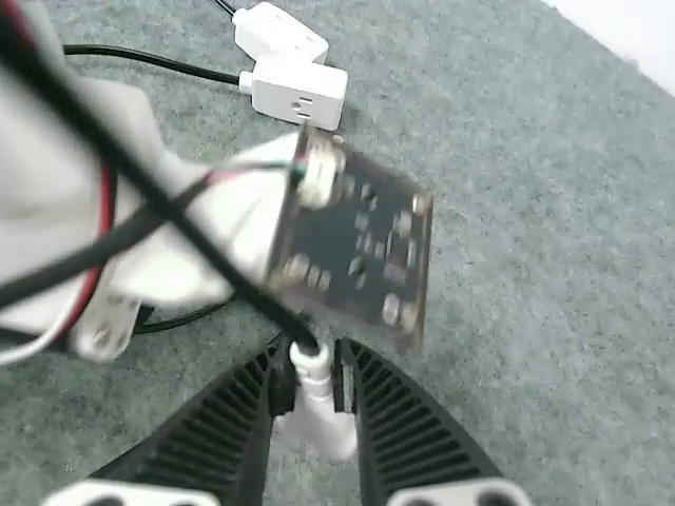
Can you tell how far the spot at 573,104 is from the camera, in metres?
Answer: 0.351 metres
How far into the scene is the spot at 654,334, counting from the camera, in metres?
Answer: 0.285 metres
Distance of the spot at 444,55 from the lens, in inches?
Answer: 13.5 inches
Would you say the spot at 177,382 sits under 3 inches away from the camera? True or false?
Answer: false
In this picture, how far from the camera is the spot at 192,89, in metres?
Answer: 0.278 metres
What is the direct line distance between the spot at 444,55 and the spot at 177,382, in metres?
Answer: 0.280 metres
